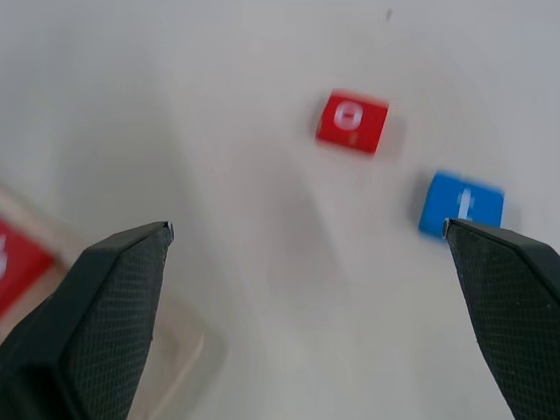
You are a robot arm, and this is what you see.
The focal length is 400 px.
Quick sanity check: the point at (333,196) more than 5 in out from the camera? Yes.
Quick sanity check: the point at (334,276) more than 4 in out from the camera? Yes.
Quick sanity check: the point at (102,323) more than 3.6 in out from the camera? No.
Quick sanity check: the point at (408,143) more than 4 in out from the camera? Yes.
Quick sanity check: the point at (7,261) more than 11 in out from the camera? No.
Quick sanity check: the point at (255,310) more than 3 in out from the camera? Yes.
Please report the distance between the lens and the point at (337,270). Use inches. 7 in.
